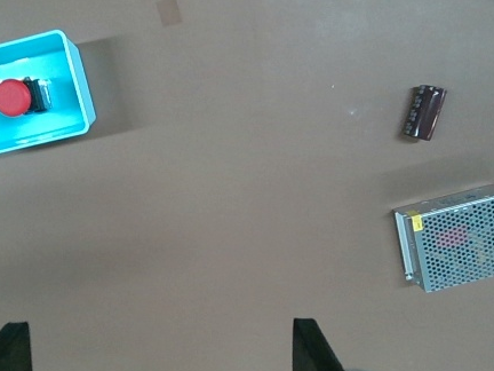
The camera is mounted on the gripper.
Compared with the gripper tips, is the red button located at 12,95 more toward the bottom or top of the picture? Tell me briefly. The red button located at 12,95 is nearer the top of the picture than the gripper tips.
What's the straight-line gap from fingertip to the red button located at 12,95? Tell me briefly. I'd put it at 36.0 cm.
